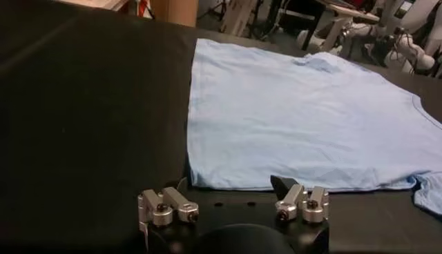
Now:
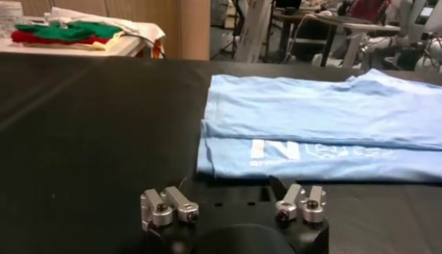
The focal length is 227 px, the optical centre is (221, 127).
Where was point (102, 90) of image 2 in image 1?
[93, 43]
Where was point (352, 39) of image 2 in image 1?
[336, 22]
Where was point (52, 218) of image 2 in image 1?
[64, 144]
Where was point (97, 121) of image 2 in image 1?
[91, 73]
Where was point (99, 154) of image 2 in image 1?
[95, 101]
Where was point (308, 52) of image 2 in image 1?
[296, 27]
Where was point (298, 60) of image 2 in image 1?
[285, 33]
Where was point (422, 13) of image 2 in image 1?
[402, 7]
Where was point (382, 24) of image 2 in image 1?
[366, 11]
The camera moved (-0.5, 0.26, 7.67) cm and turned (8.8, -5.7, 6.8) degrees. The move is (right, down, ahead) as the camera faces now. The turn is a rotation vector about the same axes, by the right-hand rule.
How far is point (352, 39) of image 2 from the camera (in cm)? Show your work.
In image 1: (336, 22)
Lens distortion: small
Corrected for the turn = (336, 22) rotated by (-8.8, 5.7, -6.8) degrees = (346, 44)
Parallax in x = 346 − 352 = -6 px, too small to triangulate
Estimated depth ≈ 159.6 cm
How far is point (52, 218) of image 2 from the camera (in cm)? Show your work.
In image 1: (64, 144)
Lens distortion: small
Corrected for the turn = (64, 144) rotated by (-8.8, 5.7, -6.8) degrees = (96, 194)
Parallax in x = 96 − 52 = 44 px
Pixels from centre = 96 − 221 = -125 px
Depth = (focal length × move right − pixels from centre × move ahead) ÷ parallax = (227 × (-0.5) − (-125) × 7.67) ÷ 44 = (-113.5 − (-958.75)) ÷ 44 = 845.25 ÷ 44 = 19.2 cm
